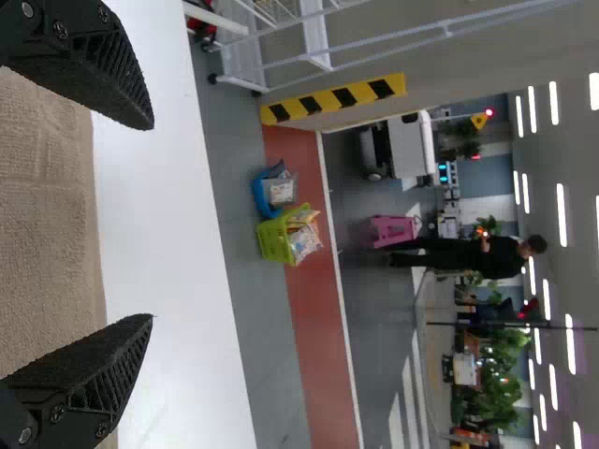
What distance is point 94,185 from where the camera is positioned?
24.7cm

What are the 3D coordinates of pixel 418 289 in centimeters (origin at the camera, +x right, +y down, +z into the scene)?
(222.3, 127.4, 680.5)

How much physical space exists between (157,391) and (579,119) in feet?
23.371

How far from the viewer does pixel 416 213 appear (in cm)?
754.9

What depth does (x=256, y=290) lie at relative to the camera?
1890 mm

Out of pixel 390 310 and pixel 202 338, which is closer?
pixel 202 338

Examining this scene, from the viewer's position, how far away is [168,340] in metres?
0.293

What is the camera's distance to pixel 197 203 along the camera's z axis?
13.20 inches

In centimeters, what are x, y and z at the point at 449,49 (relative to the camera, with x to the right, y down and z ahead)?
(67.0, -76.5, 162.0)

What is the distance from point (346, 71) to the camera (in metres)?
1.824

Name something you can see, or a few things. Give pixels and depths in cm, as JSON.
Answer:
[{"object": "towel", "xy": [42, 225], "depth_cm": 21.3}]

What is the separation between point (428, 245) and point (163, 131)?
14.226ft

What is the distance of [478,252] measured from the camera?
399.6 cm

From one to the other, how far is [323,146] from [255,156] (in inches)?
42.15

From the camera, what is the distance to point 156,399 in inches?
10.91

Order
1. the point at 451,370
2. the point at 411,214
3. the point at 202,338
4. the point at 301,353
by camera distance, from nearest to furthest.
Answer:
1. the point at 202,338
2. the point at 301,353
3. the point at 411,214
4. the point at 451,370

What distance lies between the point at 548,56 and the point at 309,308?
184.8 cm

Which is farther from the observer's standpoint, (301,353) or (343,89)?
(301,353)
